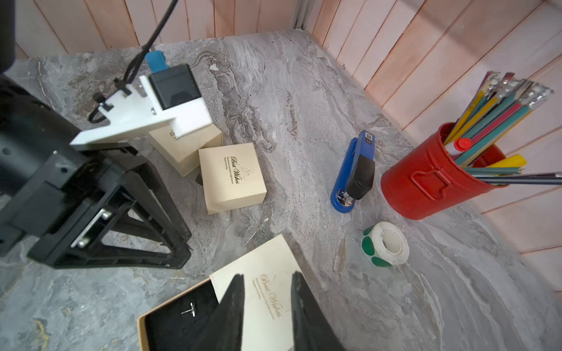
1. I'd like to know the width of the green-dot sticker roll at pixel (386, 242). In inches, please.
2.3 in
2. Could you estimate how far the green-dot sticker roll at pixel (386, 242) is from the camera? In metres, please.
0.270 m
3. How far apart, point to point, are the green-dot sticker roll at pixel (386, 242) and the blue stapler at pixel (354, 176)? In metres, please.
0.095 m
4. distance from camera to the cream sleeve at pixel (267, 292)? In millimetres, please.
206 mm
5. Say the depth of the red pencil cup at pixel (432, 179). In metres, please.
0.262 m
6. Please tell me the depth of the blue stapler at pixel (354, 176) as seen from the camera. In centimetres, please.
27.4 cm
